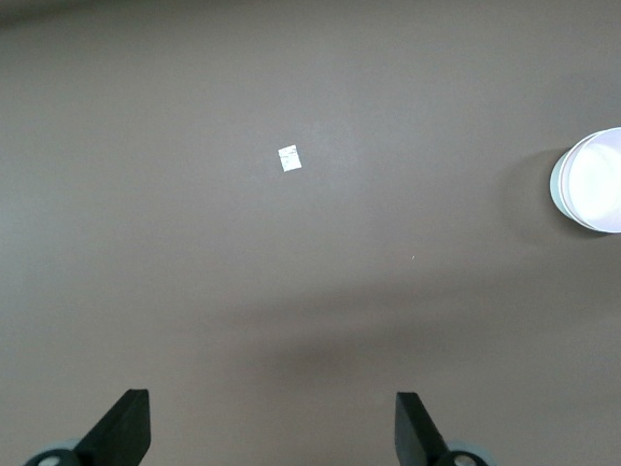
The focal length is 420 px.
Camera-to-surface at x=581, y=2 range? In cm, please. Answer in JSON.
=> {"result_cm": 52.1}
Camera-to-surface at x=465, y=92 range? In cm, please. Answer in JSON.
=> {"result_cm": 53.6}
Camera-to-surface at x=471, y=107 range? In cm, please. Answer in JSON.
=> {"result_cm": 53.7}
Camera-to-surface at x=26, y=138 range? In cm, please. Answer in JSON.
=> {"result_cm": 57.0}
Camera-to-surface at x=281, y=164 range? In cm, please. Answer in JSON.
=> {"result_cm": 55.5}
